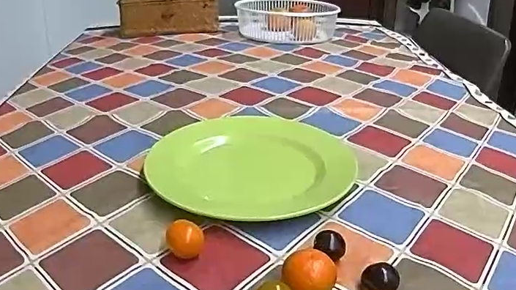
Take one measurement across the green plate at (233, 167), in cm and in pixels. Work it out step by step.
True span ≈ 21.8 cm
Opposite edges: (143, 168), (356, 168)
Apparent span = 356 − 143 = 213 px
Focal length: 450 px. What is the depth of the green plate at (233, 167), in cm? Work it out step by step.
Depth = focal length × true span / apparent span = 450 × 21.8 / 213 = 46.1 cm
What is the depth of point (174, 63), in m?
0.846
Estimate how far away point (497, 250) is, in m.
0.371
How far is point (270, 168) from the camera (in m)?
0.480
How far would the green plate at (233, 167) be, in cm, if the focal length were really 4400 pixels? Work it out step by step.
Depth = focal length × true span / apparent span = 4400 × 21.8 / 213 = 450.3 cm
